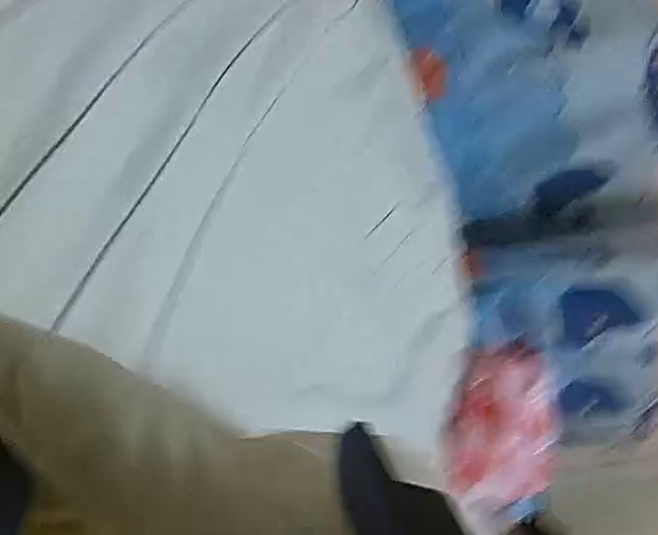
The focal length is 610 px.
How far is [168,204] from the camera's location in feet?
0.839

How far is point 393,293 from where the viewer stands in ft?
2.106

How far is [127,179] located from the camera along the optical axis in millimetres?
229

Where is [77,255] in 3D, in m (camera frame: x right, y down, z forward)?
(-0.084, -0.004, 0.192)

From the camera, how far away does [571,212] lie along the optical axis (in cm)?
117.9

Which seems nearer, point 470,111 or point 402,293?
point 402,293

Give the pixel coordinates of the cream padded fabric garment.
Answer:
[142, 515]

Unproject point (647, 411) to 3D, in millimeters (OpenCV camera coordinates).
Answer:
(913, 380, 1507)

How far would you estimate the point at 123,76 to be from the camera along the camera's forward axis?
0.238 meters

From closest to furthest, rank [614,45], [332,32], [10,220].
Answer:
1. [10,220]
2. [332,32]
3. [614,45]

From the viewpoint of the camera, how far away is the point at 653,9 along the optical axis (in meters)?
0.862

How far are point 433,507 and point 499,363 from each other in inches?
37.17

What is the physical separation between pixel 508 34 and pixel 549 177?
306 millimetres

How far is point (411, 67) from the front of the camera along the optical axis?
0.950 meters

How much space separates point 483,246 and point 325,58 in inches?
28.69

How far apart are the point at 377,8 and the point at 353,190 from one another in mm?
410

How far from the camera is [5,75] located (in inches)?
6.50

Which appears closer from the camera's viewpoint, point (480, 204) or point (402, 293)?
point (402, 293)
